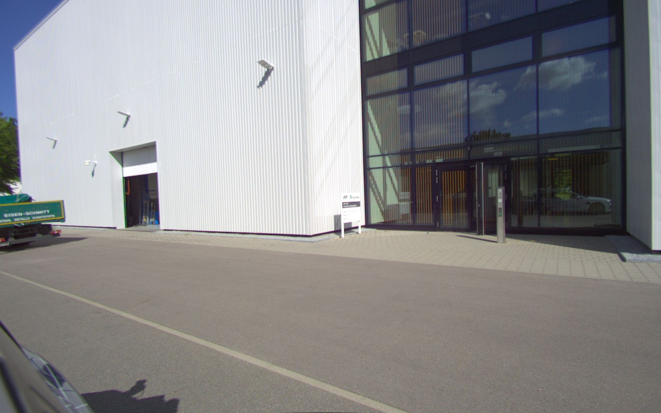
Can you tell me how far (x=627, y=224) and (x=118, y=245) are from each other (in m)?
16.5

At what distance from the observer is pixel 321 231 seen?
12.0 meters

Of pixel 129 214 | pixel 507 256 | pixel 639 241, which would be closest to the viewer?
pixel 507 256

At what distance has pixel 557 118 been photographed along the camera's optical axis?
419 inches

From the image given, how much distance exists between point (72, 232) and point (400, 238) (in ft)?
62.4

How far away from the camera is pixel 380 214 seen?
15944 millimetres

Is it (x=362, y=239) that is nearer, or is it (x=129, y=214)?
(x=362, y=239)

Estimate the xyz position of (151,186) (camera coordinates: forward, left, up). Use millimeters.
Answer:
(23402, 11849, 1268)

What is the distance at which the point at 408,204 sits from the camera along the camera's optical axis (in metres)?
13.4

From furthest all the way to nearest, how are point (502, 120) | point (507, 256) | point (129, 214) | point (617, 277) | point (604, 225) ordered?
point (129, 214), point (604, 225), point (502, 120), point (507, 256), point (617, 277)

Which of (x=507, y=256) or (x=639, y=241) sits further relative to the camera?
(x=639, y=241)

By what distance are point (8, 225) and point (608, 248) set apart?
59.7 ft

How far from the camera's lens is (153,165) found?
59.8 ft

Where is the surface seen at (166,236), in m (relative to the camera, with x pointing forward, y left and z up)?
(14.86, 6.86, -1.31)

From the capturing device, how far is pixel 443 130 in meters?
12.6

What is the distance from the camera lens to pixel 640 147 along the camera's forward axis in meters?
8.25

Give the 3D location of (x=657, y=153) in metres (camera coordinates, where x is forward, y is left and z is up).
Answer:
(6.61, -6.39, 0.97)

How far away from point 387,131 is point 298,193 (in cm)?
691

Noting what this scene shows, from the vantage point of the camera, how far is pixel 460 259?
292 inches

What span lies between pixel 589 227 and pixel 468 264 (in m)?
8.87

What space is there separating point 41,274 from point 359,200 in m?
9.30

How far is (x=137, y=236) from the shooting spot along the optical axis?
15.9 metres

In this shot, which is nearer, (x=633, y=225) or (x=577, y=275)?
(x=577, y=275)
